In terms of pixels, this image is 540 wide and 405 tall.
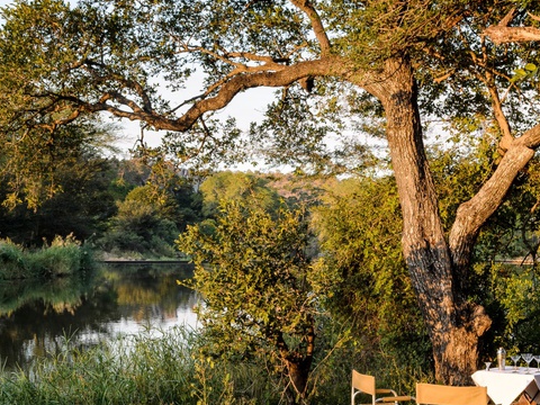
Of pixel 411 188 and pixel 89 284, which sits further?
pixel 89 284

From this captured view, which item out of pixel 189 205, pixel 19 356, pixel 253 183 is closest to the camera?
pixel 253 183

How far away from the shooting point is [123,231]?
5025 cm

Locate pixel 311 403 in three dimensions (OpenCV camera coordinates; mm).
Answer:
(457, 2233, 8004)

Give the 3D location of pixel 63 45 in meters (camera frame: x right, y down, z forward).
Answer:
(-2.33, -1.77, 8.55)

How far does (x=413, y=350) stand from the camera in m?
9.48

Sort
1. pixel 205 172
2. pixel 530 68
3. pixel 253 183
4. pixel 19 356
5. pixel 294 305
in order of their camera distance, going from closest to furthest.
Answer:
pixel 530 68
pixel 294 305
pixel 253 183
pixel 205 172
pixel 19 356

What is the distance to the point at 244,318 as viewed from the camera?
742cm

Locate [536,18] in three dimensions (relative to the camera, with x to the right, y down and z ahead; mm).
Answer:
(2033, -1402, 5558)

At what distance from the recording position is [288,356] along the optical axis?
7524mm

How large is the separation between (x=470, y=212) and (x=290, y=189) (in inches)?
244

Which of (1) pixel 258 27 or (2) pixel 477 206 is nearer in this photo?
(2) pixel 477 206

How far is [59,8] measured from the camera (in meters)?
8.38

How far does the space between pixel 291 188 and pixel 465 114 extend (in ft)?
13.7

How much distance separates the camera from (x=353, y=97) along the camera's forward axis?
11.0 meters

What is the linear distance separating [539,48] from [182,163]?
4954 millimetres

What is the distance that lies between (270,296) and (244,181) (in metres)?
2.98

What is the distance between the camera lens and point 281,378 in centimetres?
787

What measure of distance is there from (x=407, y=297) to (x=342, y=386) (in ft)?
5.49

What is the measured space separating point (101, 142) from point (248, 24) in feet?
8.70

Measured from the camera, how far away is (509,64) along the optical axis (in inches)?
358

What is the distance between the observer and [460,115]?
10439mm

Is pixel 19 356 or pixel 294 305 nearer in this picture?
pixel 294 305
